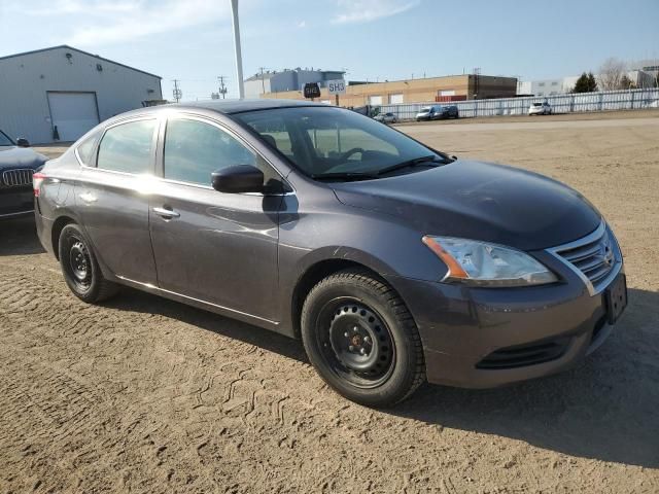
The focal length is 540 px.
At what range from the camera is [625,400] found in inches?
114

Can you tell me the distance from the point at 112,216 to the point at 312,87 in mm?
12575

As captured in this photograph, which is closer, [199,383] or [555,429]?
[555,429]

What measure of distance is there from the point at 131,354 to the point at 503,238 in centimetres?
261

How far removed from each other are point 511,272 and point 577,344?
1.67 feet

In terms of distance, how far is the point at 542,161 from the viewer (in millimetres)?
12781

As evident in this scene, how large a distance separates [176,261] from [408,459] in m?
2.03

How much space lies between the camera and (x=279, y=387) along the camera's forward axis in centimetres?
324

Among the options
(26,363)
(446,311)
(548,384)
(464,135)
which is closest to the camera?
(446,311)

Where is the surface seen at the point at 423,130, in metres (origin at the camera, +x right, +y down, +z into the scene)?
(5.50, -6.83, 31.73)

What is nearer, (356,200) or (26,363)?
(356,200)

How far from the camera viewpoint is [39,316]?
4535mm

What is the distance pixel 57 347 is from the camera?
12.9 feet

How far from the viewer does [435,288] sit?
2.58m

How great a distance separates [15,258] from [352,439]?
5.47 meters

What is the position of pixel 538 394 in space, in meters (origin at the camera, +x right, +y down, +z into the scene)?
(1.16, 0.82, 3.02)

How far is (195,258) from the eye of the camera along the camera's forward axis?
357cm

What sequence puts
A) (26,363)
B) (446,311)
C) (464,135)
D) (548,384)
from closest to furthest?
(446,311) → (548,384) → (26,363) → (464,135)

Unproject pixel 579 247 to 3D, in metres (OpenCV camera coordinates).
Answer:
(1.27, 0.00, 2.76)

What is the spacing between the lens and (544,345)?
2594 millimetres

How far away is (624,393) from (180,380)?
2.57m

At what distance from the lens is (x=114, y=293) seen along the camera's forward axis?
472 cm
